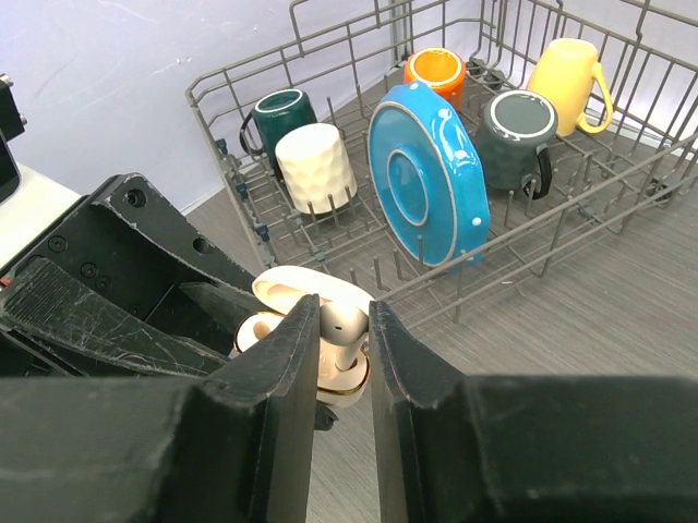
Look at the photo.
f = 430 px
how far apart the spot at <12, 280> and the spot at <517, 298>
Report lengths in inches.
~18.3in

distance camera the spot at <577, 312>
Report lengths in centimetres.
~46.9cm

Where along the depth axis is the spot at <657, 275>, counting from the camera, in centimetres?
~48.1cm

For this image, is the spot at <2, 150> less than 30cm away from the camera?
Yes

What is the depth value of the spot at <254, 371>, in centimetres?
~8.3cm

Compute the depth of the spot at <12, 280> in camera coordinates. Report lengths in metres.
~0.143m

